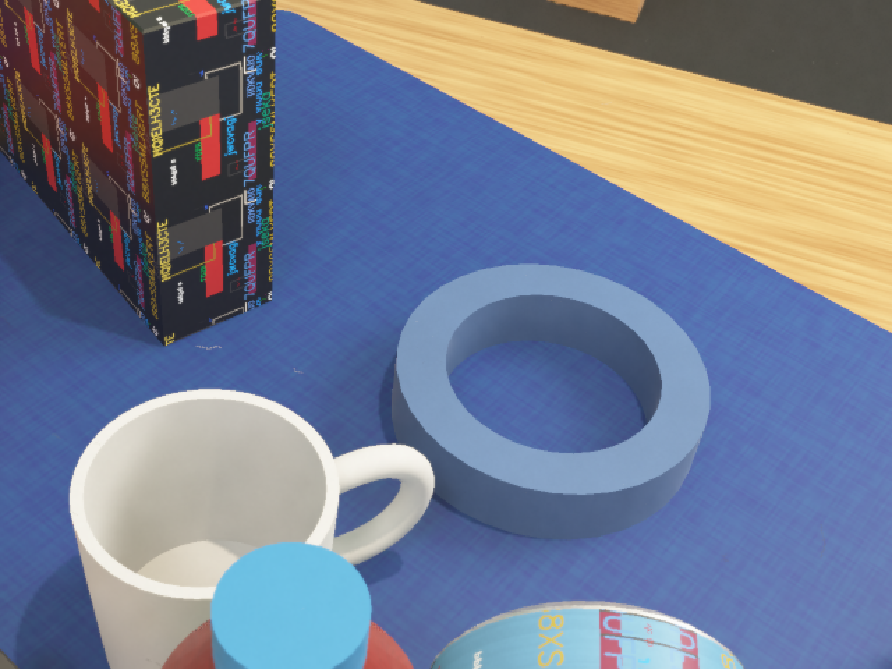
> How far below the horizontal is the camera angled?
44 degrees
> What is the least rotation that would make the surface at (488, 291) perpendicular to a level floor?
90 degrees
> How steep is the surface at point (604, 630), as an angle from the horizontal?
6 degrees
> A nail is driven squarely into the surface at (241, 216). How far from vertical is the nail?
90 degrees
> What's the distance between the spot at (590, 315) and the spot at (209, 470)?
6.4 in
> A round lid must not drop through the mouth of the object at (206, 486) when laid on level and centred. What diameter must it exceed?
2.5 in
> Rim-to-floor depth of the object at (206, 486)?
2.5 in
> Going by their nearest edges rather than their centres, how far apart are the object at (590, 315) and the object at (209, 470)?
1.0 in
